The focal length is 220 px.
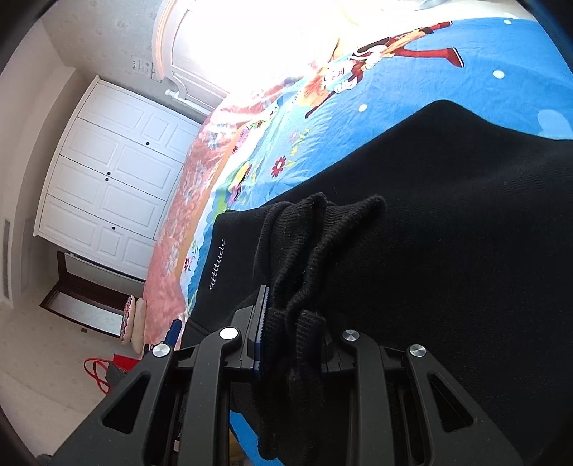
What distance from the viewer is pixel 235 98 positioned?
0.896m

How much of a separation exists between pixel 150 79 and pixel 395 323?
2.115m

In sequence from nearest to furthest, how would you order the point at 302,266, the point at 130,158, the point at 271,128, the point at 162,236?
1. the point at 302,266
2. the point at 271,128
3. the point at 162,236
4. the point at 130,158

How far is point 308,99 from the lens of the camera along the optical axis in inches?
13.61

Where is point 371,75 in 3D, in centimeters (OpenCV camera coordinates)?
(11.4, -22.2, 22.5)

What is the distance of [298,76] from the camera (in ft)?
1.437

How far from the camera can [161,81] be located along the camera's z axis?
121.9 cm

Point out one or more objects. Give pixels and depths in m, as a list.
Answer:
- bunched ribbed black cuffs [315, 258]: 0.107 m

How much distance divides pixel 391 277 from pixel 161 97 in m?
2.317

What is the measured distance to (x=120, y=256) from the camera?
69.90 inches

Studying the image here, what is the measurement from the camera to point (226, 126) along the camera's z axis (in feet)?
2.851

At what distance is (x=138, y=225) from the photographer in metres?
1.826

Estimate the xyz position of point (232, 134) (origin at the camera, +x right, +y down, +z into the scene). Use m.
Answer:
(-0.226, -0.425, 0.813)

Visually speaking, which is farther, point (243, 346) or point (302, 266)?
point (302, 266)

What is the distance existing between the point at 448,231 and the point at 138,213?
2.323m

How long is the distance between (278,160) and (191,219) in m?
0.669

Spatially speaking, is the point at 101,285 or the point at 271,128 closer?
the point at 271,128

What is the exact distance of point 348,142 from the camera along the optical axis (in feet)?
0.735
